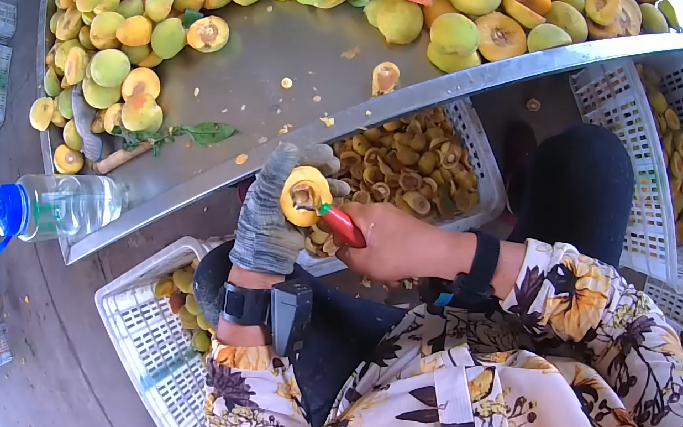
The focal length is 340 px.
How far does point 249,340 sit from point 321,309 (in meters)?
0.136

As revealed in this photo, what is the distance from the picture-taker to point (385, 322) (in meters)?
0.440

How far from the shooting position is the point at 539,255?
0.256 meters

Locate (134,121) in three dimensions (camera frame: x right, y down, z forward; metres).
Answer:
(-0.289, -0.140, 0.408)

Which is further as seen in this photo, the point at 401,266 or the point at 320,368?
the point at 320,368

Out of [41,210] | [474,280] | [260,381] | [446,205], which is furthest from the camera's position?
[446,205]

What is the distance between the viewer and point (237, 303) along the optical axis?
0.956 feet

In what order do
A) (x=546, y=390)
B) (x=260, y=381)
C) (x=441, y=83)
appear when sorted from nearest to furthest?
(x=546, y=390)
(x=260, y=381)
(x=441, y=83)

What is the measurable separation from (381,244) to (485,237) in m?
0.090

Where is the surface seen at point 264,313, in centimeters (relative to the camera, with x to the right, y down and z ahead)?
(-6.9, 9.1, 29.6)

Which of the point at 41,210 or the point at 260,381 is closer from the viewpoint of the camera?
the point at 260,381

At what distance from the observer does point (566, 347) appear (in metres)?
0.261

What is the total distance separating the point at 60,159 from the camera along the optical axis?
424 millimetres

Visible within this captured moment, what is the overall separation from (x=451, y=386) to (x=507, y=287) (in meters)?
0.094

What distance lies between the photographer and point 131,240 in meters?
0.918

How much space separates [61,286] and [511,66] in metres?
1.549

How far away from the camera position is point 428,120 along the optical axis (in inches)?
23.12

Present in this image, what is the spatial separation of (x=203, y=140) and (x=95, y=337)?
1.107 metres

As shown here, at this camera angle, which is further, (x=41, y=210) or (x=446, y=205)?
(x=446, y=205)

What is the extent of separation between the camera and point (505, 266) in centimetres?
25.6

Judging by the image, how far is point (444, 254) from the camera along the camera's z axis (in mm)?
274

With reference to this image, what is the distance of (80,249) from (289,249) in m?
0.377

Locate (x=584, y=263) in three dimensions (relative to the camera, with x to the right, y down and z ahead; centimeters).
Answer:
(21.6, 3.7, 24.2)
